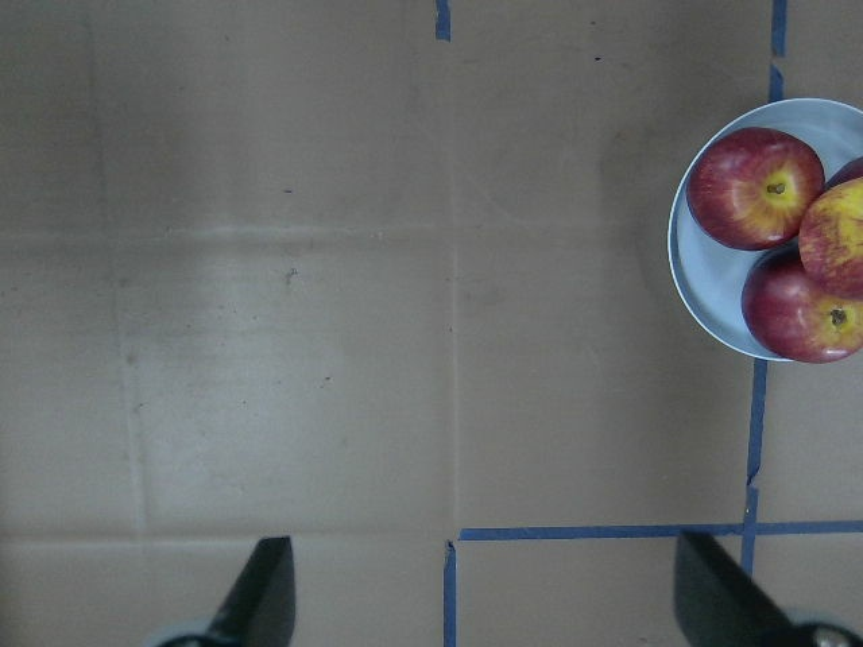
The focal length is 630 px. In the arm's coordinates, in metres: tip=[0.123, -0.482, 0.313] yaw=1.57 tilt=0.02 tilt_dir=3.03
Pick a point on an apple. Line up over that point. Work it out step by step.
Apple: pixel (757, 178)
Spot straight below the gripper: (452, 364)
Offset right in the picture ≈ 0.191 m
Offset up in the picture ≈ 0.123 m
Picture right, in the arm's axes = (cos(yaw), sin(yaw)) = (cos(1.57), sin(1.57)) = (0.001, 1.000)
Picture up, in the arm's axes = (-sin(yaw), cos(yaw)) = (-1.000, 0.001)
Move = offset right · picture right + offset up · picture up = 0.191 · (0.001, 1.000) + 0.123 · (-1.000, 0.001) = (-0.123, 0.191) m
New position = tip + move = (0.123, -0.482) + (-0.123, 0.191) = (0.000, -0.291) m
Length of the move = √((-0.123)² + 0.191²) = 0.227 m
Lined up before the move (within 0.02 m)? 0.227 ≥ 0.02, so no
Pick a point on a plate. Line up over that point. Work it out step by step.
Plate: pixel (708, 270)
Spot straight below the gripper: (452, 364)
Offset right in the picture ≈ 0.192 m
Offset up in the picture ≈ 0.067 m
Picture right, in the arm's axes = (cos(yaw), sin(yaw)) = (cos(1.57), sin(1.57)) = (0.001, 1.000)
Picture up, in the arm's axes = (-sin(yaw), cos(yaw)) = (-1.000, 0.001)
Move = offset right · picture right + offset up · picture up = 0.192 · (0.001, 1.000) + 0.067 · (-1.000, 0.001) = (-0.067, 0.192) m
New position = tip + move = (0.123, -0.482) + (-0.067, 0.192) = (0.056, -0.290) m
Length of the move = √((-0.067)² + 0.192²) = 0.203 m
Lined up before the move (within 0.02 m)? 0.203 ≥ 0.02, so no
